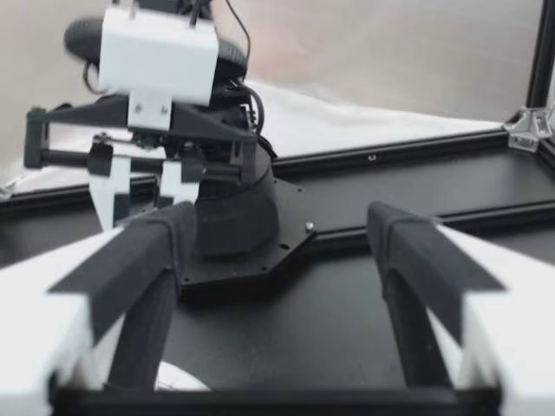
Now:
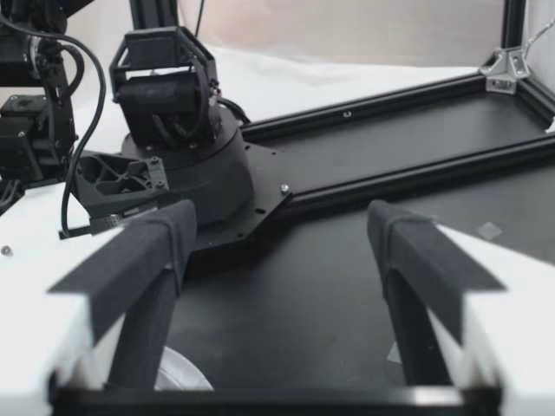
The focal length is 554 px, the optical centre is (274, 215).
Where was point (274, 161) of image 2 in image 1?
[300, 198]
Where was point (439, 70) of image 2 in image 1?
[465, 123]
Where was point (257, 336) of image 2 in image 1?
[275, 370]
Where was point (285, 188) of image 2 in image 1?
[310, 226]
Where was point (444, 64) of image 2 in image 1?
[469, 117]
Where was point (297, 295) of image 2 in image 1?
[316, 332]
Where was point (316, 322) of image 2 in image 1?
[333, 361]
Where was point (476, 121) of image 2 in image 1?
[498, 176]
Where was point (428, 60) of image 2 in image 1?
[454, 111]
